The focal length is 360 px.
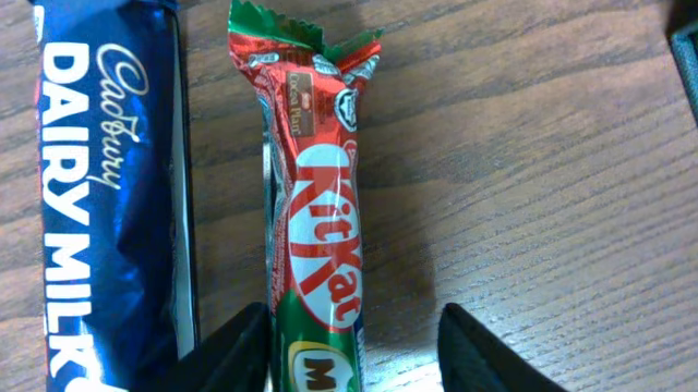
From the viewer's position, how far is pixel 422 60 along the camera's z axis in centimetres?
10.3

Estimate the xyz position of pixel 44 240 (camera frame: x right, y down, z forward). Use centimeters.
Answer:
(-6.8, 1.0, 7.7)

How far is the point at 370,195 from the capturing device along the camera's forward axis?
10.5cm

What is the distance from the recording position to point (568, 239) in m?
0.106

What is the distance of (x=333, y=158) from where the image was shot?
0.074 meters

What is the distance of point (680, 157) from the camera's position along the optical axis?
0.105m

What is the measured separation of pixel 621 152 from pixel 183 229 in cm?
13.0

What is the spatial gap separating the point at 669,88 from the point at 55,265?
6.63 inches

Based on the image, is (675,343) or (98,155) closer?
(98,155)

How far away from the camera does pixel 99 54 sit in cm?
7.9

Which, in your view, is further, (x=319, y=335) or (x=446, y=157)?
(x=446, y=157)

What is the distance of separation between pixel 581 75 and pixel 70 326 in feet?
0.485

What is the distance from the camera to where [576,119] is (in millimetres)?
104

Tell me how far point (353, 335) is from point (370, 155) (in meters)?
0.051

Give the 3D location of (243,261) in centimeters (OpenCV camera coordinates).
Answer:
(-3.2, 1.9, 10.5)

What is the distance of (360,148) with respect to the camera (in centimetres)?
10.4

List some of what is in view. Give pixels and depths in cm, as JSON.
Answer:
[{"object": "Dairy Milk", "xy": [104, 196], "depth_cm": 7.9}]
